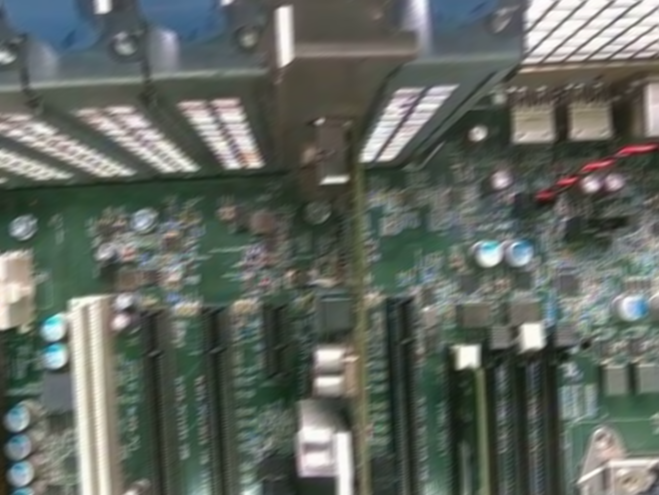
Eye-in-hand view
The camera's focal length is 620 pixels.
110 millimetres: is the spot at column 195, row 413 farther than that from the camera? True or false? True.
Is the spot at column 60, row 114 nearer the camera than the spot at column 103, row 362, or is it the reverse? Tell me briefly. It's the spot at column 60, row 114.
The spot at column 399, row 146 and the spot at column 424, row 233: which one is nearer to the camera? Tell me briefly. Should be the spot at column 399, row 146.
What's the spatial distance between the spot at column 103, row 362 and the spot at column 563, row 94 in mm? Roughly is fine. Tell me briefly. About 170 millimetres.
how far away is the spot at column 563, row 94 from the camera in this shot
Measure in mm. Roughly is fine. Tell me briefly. It's 200 millimetres away.
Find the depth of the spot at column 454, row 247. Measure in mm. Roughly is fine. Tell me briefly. 214 millimetres or so.
